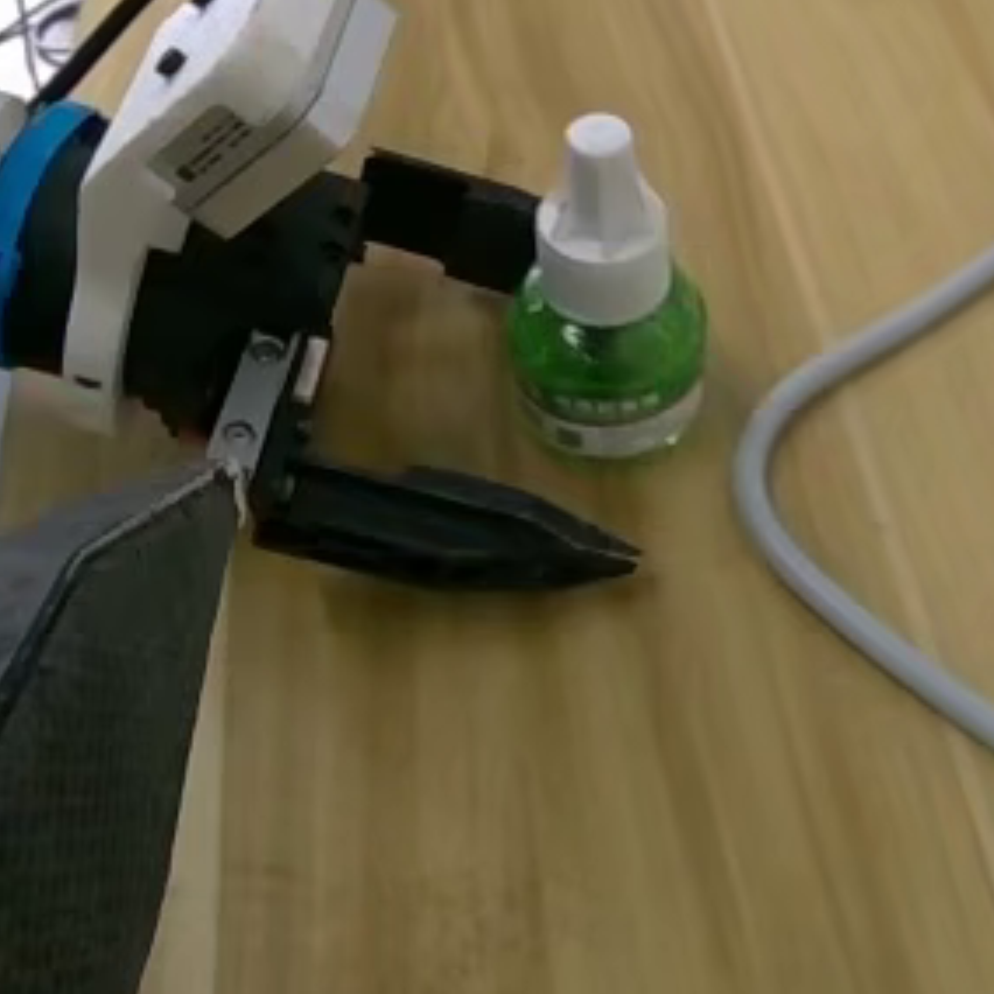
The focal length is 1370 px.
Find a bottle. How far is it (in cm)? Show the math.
Location: (607, 334)
Edge pixels: (523, 285), (694, 285)
Span in the image = 694 − 523 = 171 px
Physical span ≈ 3.8 cm
Distance = focal length × physical span ÷ span in the image = 1370 × 3.8 ÷ 171 = 30.4 cm
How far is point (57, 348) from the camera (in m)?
0.281
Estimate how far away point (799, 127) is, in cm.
38.9
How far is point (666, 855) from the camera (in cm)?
25.8
